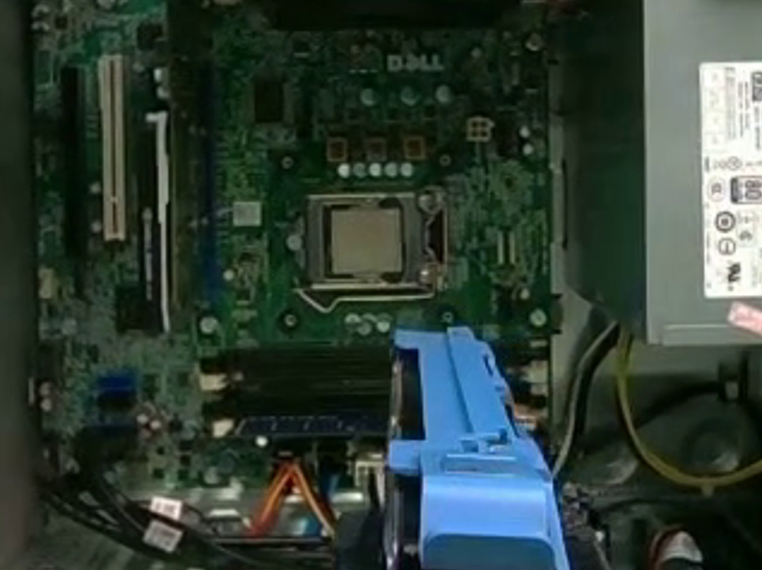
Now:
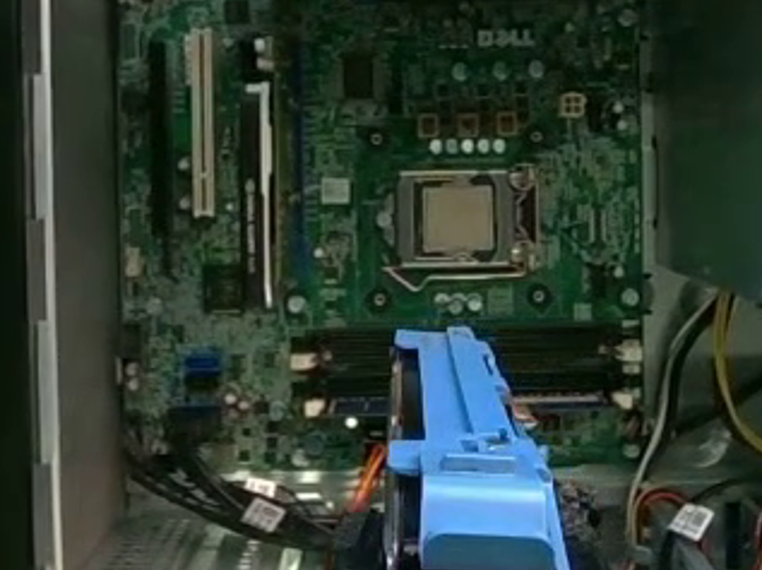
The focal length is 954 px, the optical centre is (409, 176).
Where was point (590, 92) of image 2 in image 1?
[498, 116]
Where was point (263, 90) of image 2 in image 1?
[160, 119]
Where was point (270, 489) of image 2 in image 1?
[176, 509]
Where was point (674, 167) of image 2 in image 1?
[578, 191]
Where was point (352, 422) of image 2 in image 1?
[262, 441]
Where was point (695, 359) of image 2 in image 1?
[601, 380]
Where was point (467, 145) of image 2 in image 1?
[375, 169]
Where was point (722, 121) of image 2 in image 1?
[609, 151]
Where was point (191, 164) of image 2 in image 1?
[102, 188]
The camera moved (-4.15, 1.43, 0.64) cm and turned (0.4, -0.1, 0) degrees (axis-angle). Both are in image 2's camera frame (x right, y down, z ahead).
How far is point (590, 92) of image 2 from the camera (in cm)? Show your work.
Same point in image 1: (498, 116)
Lens distortion: small
Corrected for the turn = (498, 116) rotated by (-0.4, 0.1, 0) degrees = (500, 123)
Shift in x = 500 - 590 = -90 px
Pixels from centre = 500 - 409 = 91 px
Depth = (focal length · move right - pixels from centre · move ahead) / shift = (954 · (-4.15) - 91 · 0.64) / (-90) = (-3959.1 - 58.24) / (-90) = -4017.34 / (-90) = 44.6 cm
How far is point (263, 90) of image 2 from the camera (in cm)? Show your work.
Same point in image 1: (160, 119)
Lens distortion: small
Corrected for the turn = (160, 119) rotated by (-0.4, 0.1, 0) degrees = (162, 126)
Shift in x = 162 - 263 = -101 px
Pixels from centre = 162 - 409 = -247 px
Depth = (focal length · move right - pixels from centre · move ahead) / shift = (954 · (-4.15) - (-247) · 0.64) / (-101) = (-3959.1 - (-158.08)) / (-101) = -3801.02 / (-101) = 37.6 cm
